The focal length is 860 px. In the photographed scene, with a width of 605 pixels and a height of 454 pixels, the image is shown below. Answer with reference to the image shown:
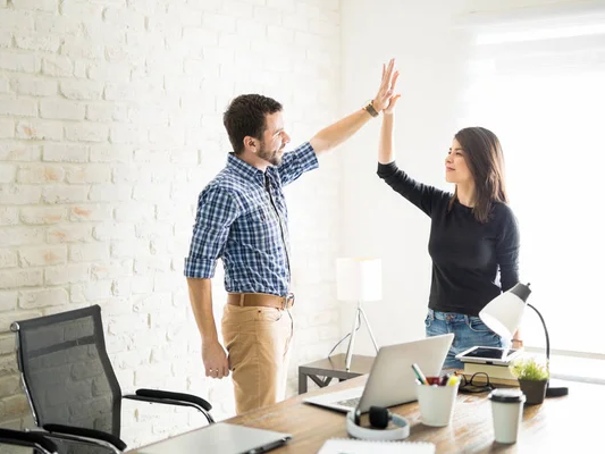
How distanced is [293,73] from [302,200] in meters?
0.70

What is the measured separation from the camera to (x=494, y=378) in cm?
274

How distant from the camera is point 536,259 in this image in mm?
4420

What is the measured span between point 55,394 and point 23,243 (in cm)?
68

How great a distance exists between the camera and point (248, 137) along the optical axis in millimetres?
3203

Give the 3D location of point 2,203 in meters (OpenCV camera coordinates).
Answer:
(-1.12, -0.09, 3.21)

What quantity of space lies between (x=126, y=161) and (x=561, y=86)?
2.20 m

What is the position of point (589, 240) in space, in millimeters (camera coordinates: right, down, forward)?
(1427, 65, 4261)

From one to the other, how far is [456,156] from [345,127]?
0.53 m

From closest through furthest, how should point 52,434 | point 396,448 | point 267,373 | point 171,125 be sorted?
1. point 396,448
2. point 52,434
3. point 267,373
4. point 171,125

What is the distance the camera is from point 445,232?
10.9 feet

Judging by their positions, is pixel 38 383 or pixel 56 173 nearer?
pixel 38 383

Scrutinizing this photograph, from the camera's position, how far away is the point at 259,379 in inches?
124

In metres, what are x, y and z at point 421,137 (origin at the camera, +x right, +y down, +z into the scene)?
(0.66, -0.49, 4.75)

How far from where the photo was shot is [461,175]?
3311mm

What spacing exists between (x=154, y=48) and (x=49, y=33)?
1.91 ft

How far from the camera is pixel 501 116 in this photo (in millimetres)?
4503

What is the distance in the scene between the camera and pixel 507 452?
2.06 meters

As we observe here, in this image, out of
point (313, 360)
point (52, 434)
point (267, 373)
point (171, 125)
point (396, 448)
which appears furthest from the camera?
point (313, 360)

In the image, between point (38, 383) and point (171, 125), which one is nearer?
point (38, 383)

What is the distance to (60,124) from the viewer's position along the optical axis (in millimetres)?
3399

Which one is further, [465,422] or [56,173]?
[56,173]

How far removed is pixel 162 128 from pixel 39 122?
68cm
